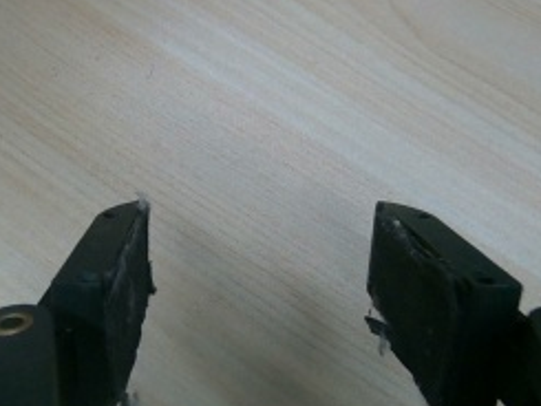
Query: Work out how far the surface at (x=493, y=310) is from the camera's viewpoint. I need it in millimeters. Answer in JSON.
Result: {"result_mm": 71}
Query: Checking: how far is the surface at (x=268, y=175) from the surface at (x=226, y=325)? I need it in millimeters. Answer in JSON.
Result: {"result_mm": 43}
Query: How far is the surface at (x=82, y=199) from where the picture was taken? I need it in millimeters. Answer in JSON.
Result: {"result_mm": 126}
